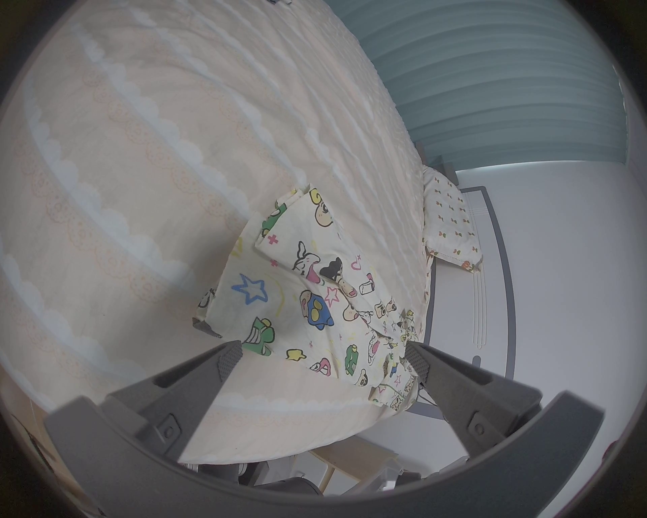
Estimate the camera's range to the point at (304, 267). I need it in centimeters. 14.6
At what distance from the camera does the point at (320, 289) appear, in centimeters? 18.5
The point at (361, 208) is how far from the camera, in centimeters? 29.4
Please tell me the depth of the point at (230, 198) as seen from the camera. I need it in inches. 5.3
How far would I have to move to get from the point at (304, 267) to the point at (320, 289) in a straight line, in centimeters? 4.8
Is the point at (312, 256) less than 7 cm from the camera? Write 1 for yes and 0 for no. 0
